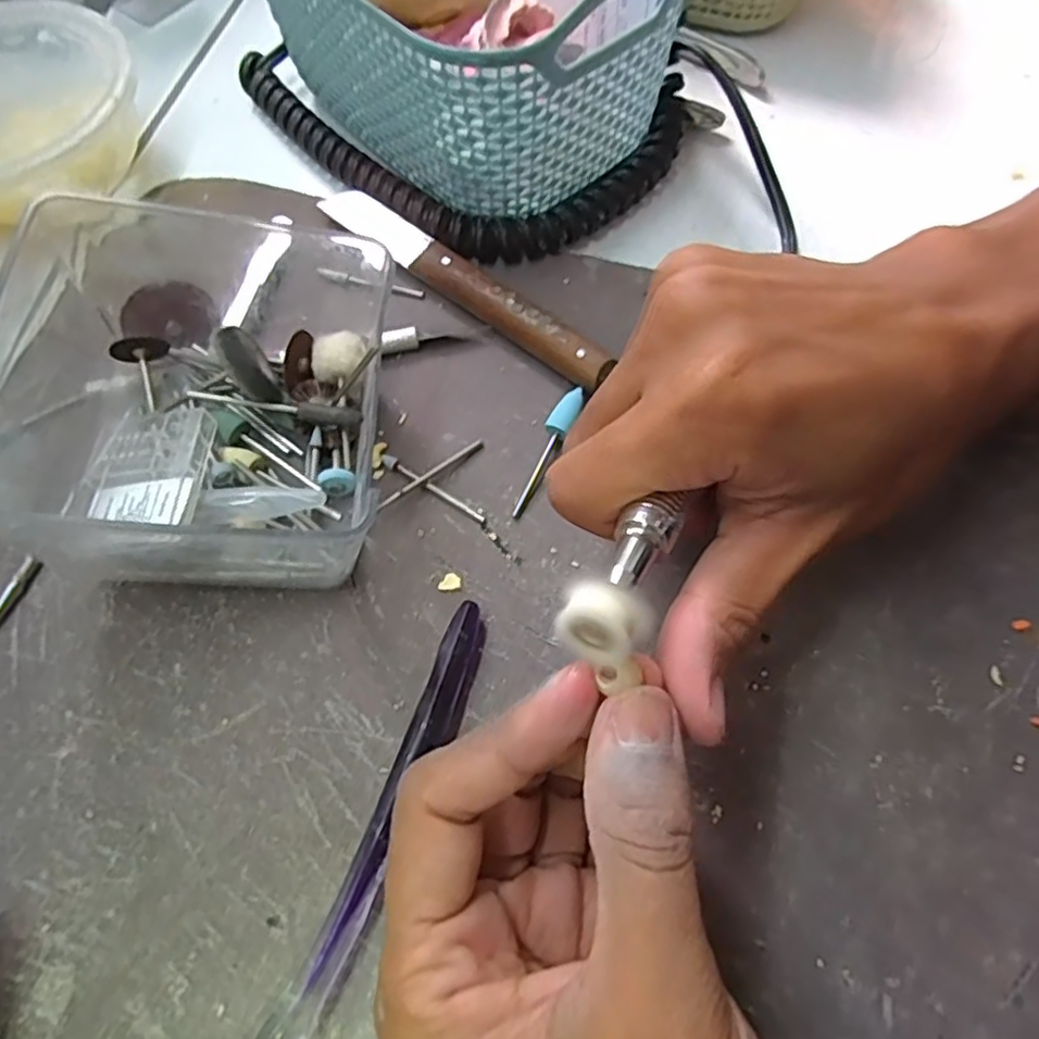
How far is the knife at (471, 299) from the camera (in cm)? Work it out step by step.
Opposite edges: (333, 196), (604, 379)
Physical span across the view ≈ 12.2 cm
Span in pixels = √((604 - 333)² + (379 - 196)²) = 327 px
Focal length ≈ 710 px
Distance = focal length · physical span / span in pixels = 710 · 12.2 / 327 = 26.5 cm
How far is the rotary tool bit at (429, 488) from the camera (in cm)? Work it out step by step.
Opposite edges: (388, 496), (487, 524)
Physical span across the view ≈ 3.5 cm
Span in pixels = √((487 - 388)² + (524 - 496)²) = 103 px
Distance = focal length · physical span / span in pixels = 710 · 3.5 / 103 = 24.1 cm
